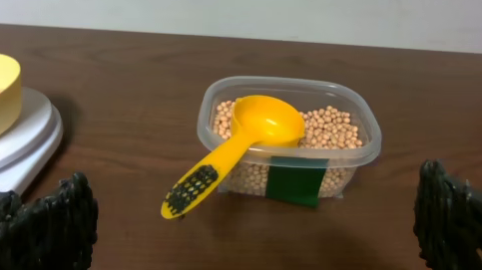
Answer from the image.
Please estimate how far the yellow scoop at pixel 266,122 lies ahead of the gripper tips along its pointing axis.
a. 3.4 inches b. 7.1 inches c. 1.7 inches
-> b.
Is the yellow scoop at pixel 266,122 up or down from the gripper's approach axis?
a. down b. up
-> a.
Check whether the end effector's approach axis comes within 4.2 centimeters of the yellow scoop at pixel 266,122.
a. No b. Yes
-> a.
